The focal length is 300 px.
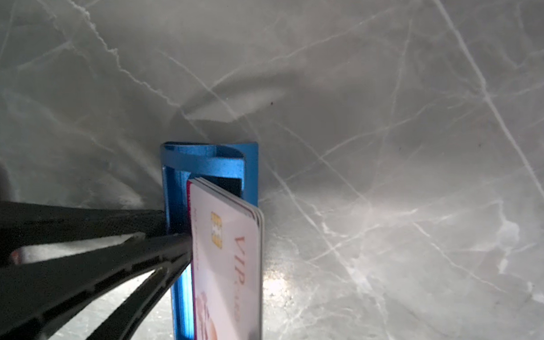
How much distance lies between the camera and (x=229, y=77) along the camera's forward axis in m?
0.137

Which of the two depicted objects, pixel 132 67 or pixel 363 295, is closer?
pixel 132 67

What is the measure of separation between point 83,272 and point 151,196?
0.194 ft

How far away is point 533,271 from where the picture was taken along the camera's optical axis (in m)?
0.156

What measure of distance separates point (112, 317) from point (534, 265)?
0.200 meters

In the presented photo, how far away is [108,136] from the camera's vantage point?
142mm

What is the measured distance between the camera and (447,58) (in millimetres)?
137

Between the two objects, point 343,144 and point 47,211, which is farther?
point 343,144

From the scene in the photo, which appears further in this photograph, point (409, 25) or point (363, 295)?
point (363, 295)

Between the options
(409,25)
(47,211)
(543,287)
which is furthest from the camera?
(543,287)

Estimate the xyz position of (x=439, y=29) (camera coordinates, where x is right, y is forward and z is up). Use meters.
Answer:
(0.069, 0.134, 0.054)

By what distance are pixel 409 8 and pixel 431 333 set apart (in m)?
0.151

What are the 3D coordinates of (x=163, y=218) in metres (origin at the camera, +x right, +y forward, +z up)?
(-0.052, 0.141, -0.022)

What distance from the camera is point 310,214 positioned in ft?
0.491

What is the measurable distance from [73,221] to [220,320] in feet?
0.227

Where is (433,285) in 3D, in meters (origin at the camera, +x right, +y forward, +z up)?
(0.083, 0.157, -0.057)

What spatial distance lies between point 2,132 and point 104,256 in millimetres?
96

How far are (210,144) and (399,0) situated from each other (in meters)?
0.098

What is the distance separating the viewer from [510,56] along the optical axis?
0.449ft

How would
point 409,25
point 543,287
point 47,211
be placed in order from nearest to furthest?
point 47,211 < point 409,25 < point 543,287

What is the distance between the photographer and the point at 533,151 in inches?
5.70

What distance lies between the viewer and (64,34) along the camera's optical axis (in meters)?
0.133

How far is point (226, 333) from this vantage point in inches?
4.06
